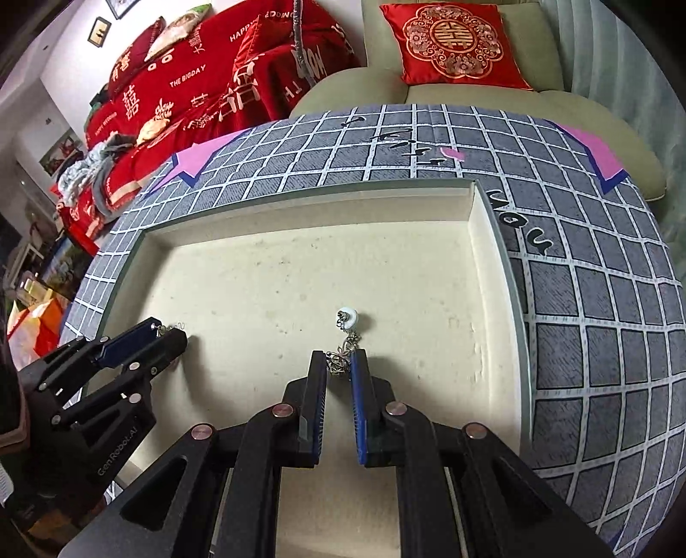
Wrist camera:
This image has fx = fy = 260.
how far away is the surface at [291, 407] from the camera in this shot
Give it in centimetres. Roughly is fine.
8cm
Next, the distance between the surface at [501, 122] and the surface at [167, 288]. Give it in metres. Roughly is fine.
0.39m
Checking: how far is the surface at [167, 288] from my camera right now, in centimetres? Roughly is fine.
20cm
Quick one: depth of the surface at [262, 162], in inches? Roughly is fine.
10in
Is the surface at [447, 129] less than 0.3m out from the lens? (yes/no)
Yes
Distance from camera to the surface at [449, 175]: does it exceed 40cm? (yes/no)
No
